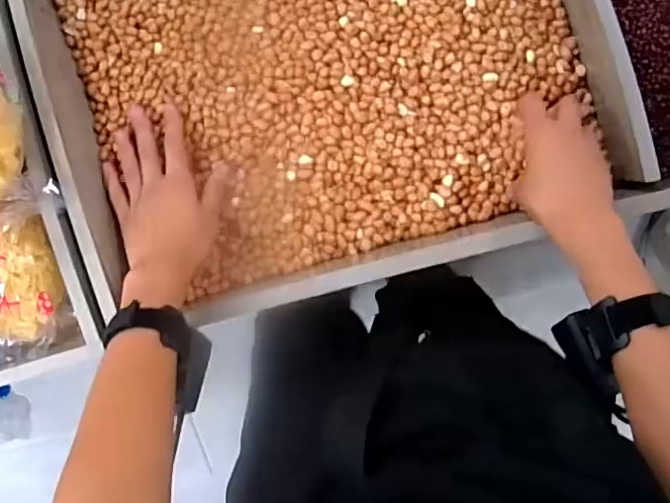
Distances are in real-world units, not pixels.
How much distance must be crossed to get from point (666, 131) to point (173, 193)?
0.49 metres

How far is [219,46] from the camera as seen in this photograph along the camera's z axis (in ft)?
1.86

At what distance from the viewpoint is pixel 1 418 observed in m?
0.91

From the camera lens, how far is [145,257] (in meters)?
0.49

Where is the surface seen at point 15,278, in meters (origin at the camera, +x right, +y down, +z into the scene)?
(-0.300, 0.018, 0.522)

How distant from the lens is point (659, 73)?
547mm

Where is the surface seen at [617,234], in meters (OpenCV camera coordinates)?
(0.208, -0.019, 0.417)

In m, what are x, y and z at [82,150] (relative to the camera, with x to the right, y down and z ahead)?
(-0.234, -0.102, 0.538)

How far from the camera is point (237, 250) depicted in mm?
583

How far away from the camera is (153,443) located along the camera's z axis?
35.6 centimetres

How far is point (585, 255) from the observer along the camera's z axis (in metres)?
0.40

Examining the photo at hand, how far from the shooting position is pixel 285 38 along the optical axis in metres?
0.56

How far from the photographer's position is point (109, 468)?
12.37 inches
